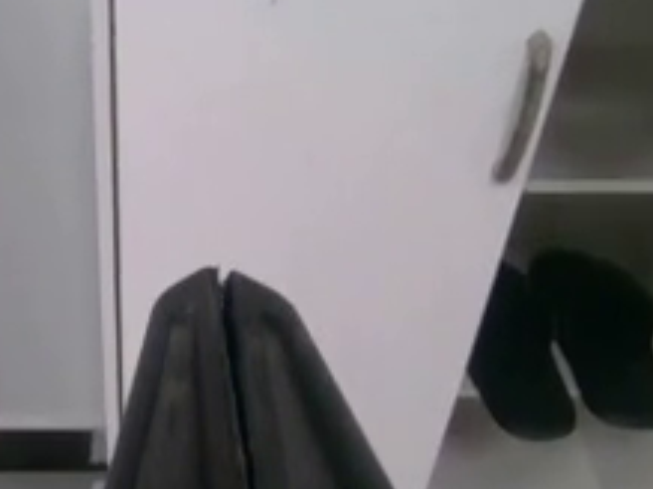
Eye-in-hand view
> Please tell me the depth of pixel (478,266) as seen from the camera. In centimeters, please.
71.0
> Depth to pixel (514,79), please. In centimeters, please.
62.9
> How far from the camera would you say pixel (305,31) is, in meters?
0.588
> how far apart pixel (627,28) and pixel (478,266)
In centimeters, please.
36.0
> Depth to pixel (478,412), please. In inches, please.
44.7
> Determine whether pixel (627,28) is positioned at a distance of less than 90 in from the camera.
Yep.
